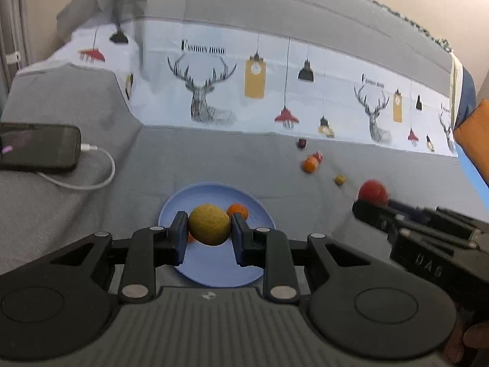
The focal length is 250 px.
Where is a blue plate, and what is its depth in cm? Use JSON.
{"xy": [218, 270], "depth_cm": 36.6}
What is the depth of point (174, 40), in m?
0.63
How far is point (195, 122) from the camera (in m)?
0.65
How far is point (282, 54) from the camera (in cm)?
69.2
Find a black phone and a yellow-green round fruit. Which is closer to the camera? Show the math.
Black phone: at (23, 147), depth: about 24.8 cm
Yellow-green round fruit: at (209, 224), depth: about 13.4 cm
Comparison: 13.4 < 24.8
Closer to the camera: yellow-green round fruit
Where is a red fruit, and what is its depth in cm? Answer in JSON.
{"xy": [373, 190], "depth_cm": 18.0}
